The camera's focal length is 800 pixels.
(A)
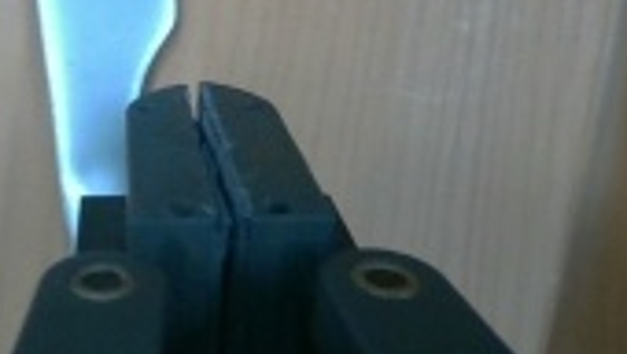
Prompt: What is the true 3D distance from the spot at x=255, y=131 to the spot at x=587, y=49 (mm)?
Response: approx 81 millimetres

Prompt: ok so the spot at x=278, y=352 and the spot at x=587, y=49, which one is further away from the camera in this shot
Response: The spot at x=587, y=49 is further away.

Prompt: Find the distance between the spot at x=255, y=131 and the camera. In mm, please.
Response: That's 88 millimetres.

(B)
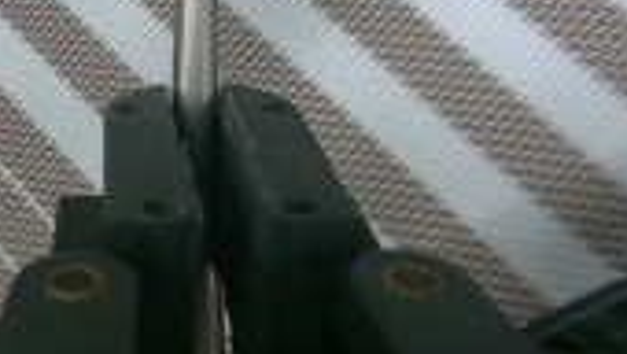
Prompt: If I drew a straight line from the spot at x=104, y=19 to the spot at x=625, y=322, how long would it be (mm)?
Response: The distance is about 109 millimetres.

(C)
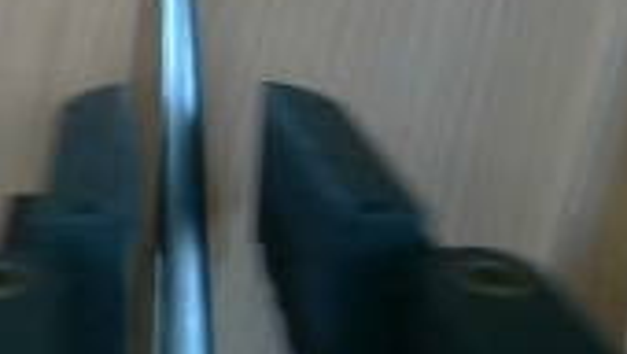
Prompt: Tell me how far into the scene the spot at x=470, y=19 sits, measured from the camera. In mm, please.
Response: Roughly 135 millimetres.

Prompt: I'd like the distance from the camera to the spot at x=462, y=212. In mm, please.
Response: Somewhere near 136 millimetres.

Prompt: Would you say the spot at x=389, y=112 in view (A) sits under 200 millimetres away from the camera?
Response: Yes

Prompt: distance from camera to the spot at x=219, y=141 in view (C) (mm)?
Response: Its depth is about 115 millimetres.

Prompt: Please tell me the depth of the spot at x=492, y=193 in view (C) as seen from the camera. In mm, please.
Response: 138 millimetres.

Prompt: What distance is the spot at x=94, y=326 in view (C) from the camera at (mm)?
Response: About 73 millimetres.

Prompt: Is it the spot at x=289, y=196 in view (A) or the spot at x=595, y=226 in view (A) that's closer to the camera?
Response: The spot at x=289, y=196 in view (A) sits closer.

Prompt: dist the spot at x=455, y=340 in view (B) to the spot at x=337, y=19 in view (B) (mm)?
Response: ~104 millimetres

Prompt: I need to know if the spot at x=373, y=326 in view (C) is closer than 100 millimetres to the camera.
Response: Yes

